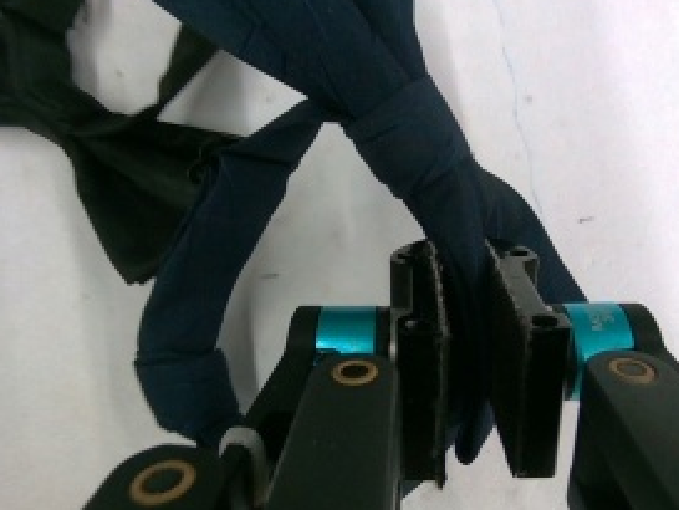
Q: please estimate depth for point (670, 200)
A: 14.4 centimeters
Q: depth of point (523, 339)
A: 7.3 centimeters
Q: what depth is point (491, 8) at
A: 15.4 centimeters
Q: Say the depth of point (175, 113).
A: 15.4 centimeters
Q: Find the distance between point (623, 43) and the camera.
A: 15.1 centimeters
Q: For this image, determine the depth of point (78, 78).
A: 15.7 centimeters
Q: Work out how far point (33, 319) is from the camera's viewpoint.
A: 14.9 centimeters
